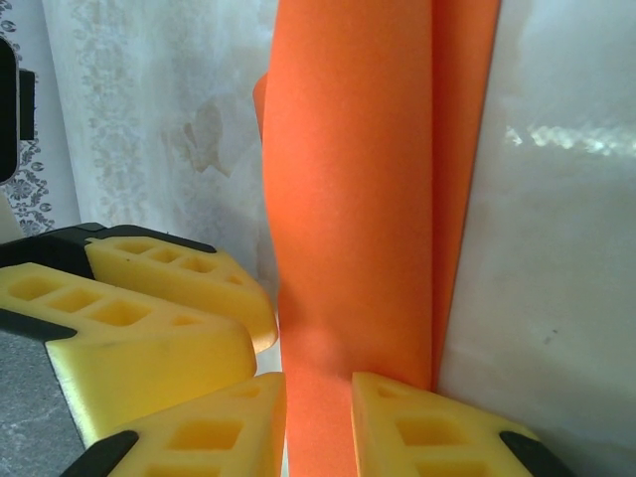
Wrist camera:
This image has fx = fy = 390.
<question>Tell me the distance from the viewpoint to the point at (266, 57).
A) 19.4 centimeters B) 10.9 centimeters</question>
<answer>B)</answer>
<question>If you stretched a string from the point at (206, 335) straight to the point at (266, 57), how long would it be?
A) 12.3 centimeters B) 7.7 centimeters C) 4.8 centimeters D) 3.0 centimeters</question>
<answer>B)</answer>
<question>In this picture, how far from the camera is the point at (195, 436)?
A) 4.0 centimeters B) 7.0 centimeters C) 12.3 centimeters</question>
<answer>B)</answer>
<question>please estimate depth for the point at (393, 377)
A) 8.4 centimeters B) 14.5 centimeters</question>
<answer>A)</answer>
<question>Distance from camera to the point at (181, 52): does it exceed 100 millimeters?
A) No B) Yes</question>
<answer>B)</answer>
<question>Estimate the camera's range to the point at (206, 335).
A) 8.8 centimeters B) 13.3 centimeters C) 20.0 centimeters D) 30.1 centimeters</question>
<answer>A)</answer>
